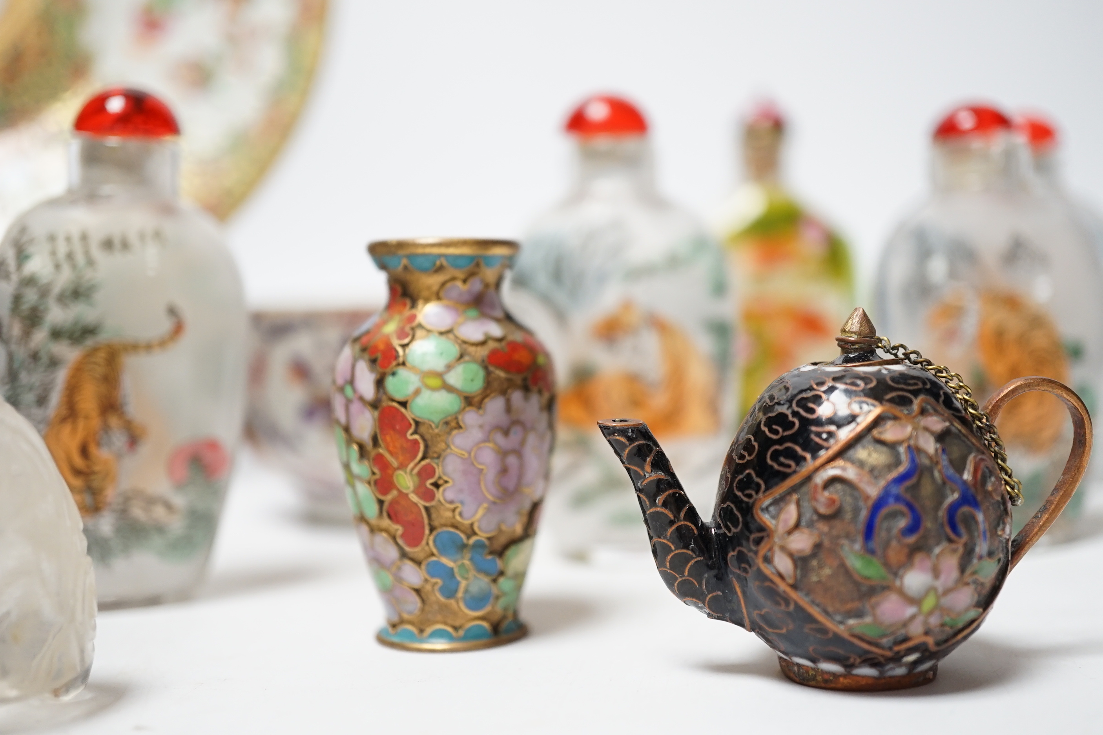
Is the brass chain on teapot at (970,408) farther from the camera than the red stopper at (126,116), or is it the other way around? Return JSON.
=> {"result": "red stopper"}
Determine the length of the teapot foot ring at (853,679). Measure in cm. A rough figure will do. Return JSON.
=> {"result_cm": 2}
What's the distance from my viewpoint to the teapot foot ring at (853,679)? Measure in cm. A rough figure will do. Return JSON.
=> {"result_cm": 23}
